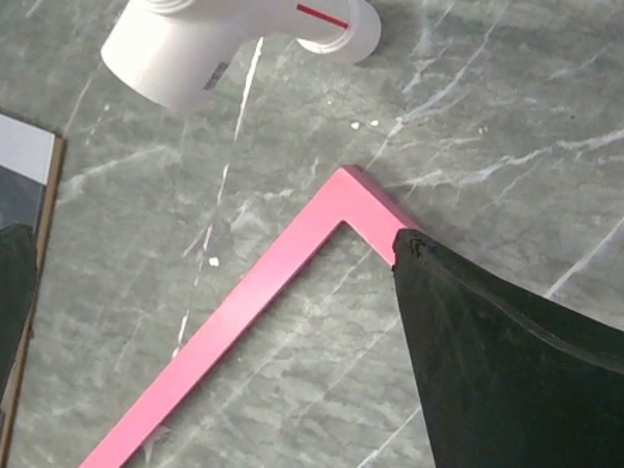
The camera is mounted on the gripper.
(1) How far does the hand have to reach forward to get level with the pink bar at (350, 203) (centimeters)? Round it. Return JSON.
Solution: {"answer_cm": 10}
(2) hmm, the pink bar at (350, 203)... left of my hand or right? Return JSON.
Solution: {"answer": "right"}
